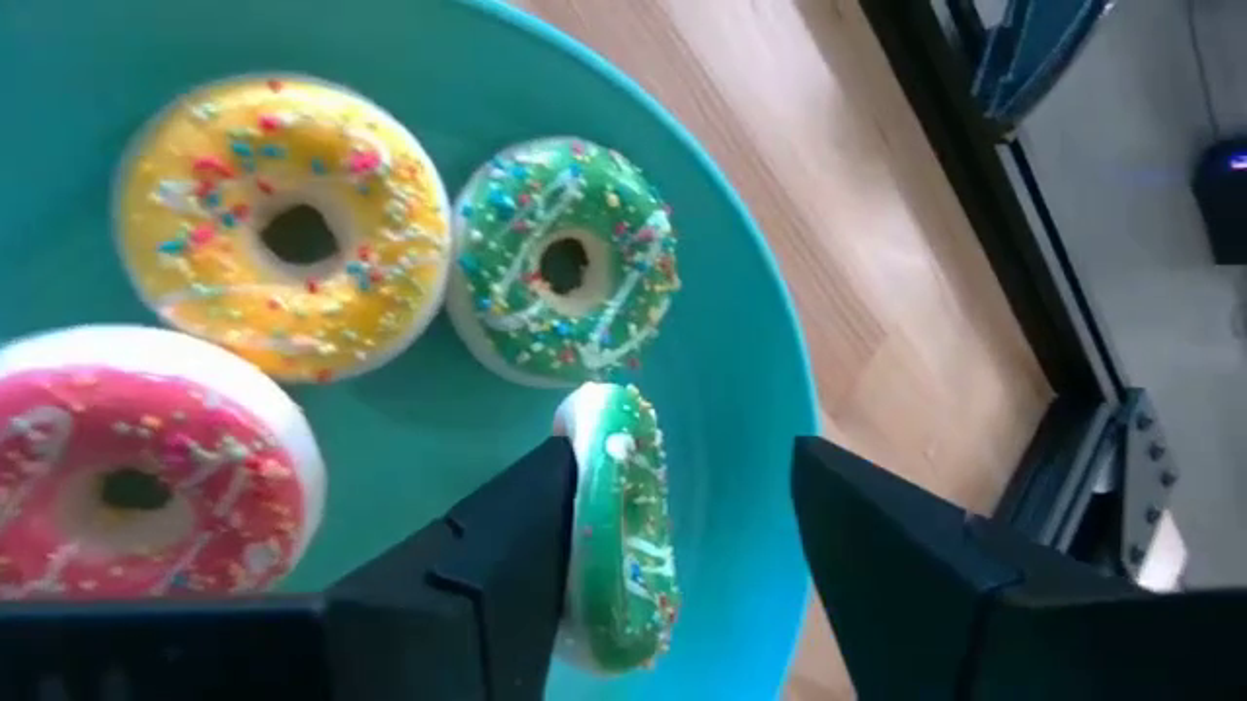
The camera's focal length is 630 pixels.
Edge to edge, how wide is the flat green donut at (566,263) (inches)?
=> 1.7 inches.
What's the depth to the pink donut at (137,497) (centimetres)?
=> 8.3 centimetres.
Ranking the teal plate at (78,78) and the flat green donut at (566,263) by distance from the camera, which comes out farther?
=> The flat green donut.
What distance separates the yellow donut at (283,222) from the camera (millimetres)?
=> 101 millimetres.
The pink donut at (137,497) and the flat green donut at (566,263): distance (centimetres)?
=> 7.8 centimetres.
